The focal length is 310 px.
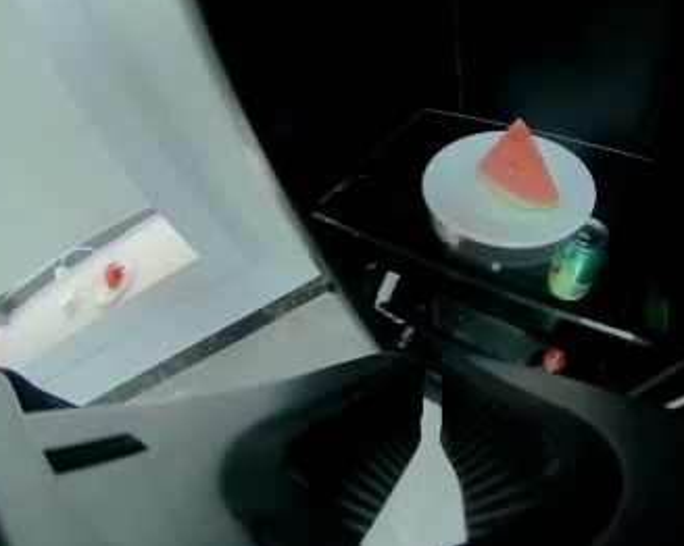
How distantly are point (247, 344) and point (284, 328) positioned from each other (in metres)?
0.137

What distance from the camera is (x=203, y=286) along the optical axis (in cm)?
87.1

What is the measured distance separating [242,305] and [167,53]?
0.686m

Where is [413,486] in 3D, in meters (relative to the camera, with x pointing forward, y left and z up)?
(0.682, -0.135, -0.503)

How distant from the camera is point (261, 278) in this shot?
36.73 inches

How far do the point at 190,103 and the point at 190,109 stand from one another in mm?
12

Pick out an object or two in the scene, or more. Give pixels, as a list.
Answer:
- green can (572, 259)

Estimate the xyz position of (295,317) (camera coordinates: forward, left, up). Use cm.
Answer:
(101.8, 14.5, -13.8)

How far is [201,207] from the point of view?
28.02 inches

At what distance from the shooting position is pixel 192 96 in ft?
1.771

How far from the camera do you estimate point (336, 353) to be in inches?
36.01

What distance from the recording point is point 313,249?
0.339 metres

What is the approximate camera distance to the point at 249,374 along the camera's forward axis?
986mm

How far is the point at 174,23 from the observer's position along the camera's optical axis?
1.433 ft

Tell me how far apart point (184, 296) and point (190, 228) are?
0.224 m
